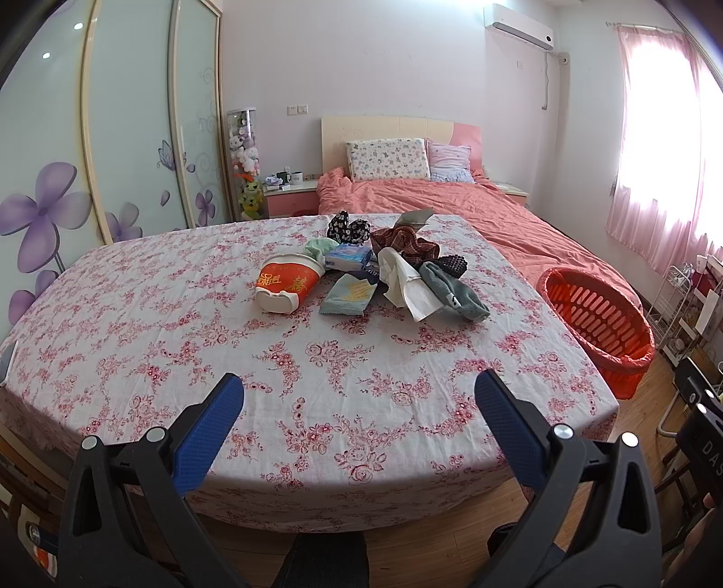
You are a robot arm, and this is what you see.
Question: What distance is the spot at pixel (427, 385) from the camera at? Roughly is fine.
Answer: 26 centimetres

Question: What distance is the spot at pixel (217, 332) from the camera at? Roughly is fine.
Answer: 31 centimetres

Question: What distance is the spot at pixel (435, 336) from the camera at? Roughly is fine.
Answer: 31 centimetres

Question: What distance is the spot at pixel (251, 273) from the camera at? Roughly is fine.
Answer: 43 centimetres

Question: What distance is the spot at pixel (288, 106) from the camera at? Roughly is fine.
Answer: 193 centimetres

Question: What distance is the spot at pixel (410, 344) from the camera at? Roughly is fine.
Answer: 30 centimetres

